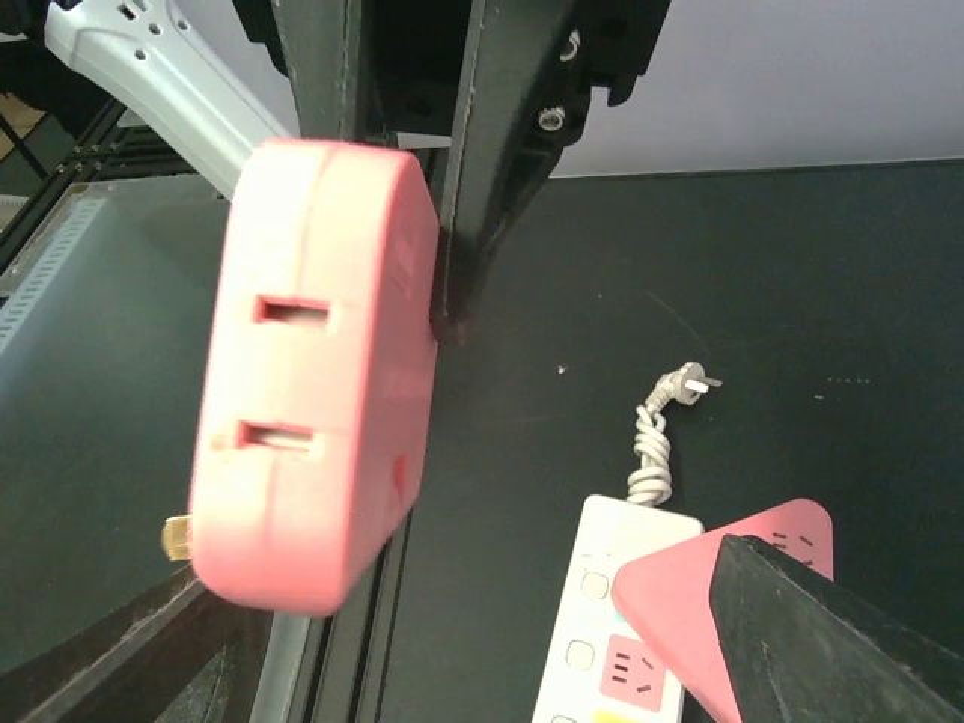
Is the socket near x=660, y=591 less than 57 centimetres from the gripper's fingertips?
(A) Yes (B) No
(A)
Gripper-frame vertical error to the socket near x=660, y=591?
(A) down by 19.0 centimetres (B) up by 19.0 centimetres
(A)
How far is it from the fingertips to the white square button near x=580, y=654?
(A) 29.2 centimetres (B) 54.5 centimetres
(A)
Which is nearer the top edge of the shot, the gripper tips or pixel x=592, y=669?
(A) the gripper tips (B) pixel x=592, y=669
(A)
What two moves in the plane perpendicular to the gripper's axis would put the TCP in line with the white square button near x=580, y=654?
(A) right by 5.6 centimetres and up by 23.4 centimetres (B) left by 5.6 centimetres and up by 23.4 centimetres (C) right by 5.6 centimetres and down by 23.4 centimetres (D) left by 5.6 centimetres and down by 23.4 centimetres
(C)
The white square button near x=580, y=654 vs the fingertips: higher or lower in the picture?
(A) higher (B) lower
(B)
